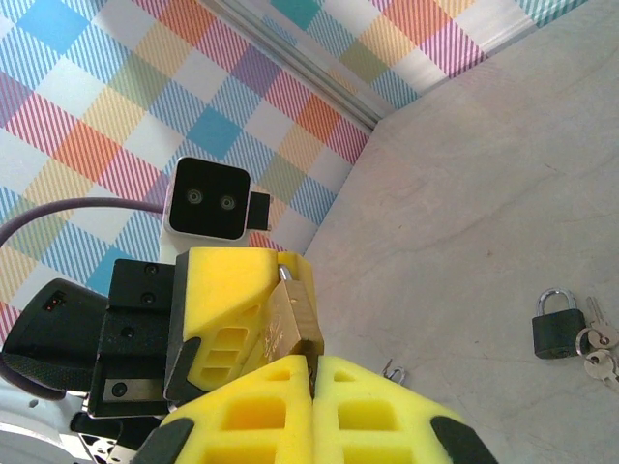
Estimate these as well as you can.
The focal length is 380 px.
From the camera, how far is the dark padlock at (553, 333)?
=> 25.4 centimetres
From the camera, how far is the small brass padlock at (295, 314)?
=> 9.9 centimetres
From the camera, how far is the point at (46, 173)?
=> 69.4 centimetres
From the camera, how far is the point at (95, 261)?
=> 71.6 centimetres
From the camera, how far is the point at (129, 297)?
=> 16.9 centimetres
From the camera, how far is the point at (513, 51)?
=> 53.8 centimetres
